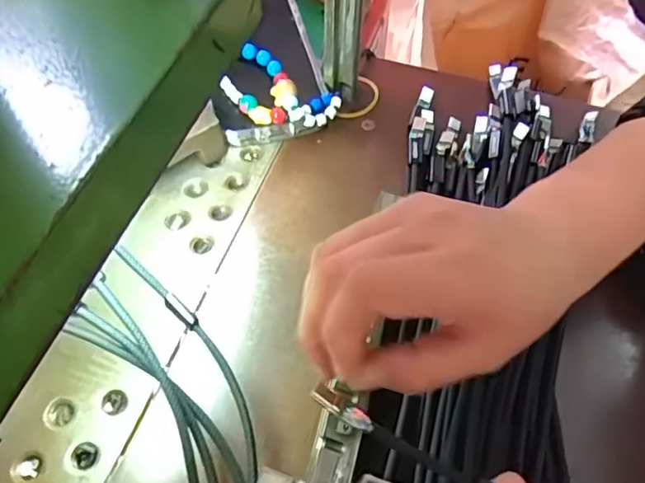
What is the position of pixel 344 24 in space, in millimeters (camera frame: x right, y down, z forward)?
(13, -132, 342)

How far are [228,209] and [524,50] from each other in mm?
783

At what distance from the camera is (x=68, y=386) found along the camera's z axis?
270mm

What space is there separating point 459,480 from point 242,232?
183 millimetres

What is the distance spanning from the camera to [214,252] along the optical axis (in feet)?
1.04

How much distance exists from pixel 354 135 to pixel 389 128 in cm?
2.4

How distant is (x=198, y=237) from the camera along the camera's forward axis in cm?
32.2

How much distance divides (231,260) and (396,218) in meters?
0.12

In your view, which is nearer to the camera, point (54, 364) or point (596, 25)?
point (54, 364)

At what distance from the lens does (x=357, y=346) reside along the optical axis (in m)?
0.19

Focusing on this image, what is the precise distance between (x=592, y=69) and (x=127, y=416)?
82.5 centimetres

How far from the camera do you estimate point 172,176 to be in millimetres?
346

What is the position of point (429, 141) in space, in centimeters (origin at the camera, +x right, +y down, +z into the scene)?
(6.6, -6.2, 34.8)

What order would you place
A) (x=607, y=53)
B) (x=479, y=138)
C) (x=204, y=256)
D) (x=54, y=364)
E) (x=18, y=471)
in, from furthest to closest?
(x=607, y=53)
(x=479, y=138)
(x=204, y=256)
(x=54, y=364)
(x=18, y=471)

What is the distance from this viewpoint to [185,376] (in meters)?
0.27

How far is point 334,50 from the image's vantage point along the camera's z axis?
0.36 meters

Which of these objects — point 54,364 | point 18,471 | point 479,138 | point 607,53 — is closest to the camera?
point 18,471

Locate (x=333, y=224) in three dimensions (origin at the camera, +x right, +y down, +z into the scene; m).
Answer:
(0.006, -0.010, 0.325)

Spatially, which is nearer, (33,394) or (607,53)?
(33,394)

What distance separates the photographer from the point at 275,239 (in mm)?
319

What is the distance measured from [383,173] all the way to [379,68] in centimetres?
9.9

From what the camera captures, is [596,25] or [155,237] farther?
[596,25]

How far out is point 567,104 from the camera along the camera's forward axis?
14.94 inches
